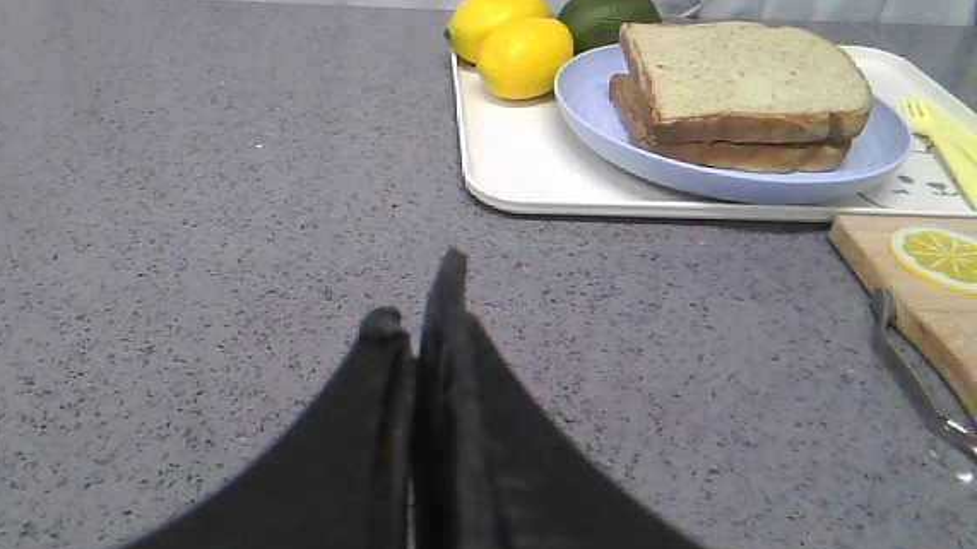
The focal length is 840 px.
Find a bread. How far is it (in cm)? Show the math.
Location: (740, 81)
Edges: (639, 83), (868, 83)
Size in the image = 868 - 639 = 229 px
Real size ≈ 14.3 cm
Depth = focal length × real size / size in the image = 840 × 14.3 / 229 = 52.5 cm
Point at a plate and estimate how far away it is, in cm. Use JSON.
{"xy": [880, 149], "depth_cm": 54.1}
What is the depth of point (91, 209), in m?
0.481
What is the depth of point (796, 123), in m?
0.503
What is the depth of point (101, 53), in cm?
67.0
